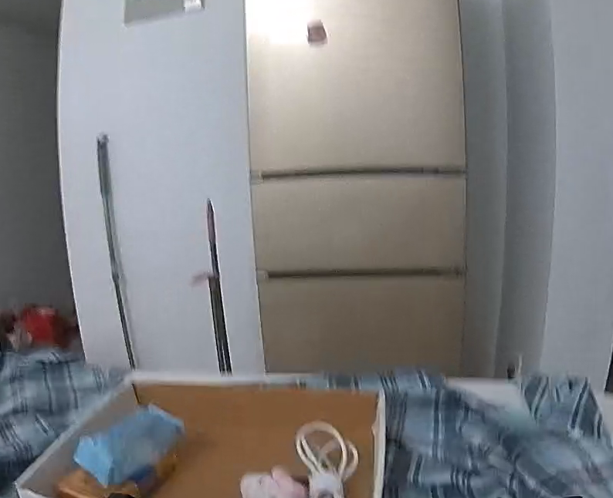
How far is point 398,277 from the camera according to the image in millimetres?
1143

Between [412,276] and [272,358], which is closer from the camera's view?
[412,276]

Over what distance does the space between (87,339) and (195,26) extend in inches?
52.18

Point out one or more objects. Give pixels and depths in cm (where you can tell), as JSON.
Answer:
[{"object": "pink plush toy", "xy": [271, 494], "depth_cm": 27.0}, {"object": "blue soft pack", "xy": [129, 444], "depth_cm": 30.0}, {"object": "white coiled cable", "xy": [325, 482]}]

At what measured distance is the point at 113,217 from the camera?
176.1cm

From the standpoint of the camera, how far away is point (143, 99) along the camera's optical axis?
66.08 inches

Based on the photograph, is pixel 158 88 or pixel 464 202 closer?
pixel 464 202

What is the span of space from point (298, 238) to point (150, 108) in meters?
0.926

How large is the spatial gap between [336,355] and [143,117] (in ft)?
3.812

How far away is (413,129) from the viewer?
1088 mm

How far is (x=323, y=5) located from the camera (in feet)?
3.504

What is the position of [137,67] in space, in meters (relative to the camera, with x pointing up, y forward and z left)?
(0.728, 1.662, 0.645)

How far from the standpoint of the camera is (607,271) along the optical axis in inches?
44.72

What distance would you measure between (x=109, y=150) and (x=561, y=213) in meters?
1.570

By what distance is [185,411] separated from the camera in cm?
40.9

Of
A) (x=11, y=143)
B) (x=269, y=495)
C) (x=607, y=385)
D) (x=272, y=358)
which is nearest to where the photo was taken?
(x=269, y=495)

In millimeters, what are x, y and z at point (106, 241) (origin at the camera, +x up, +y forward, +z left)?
(60, 1776, 791)

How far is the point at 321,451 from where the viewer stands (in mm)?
331
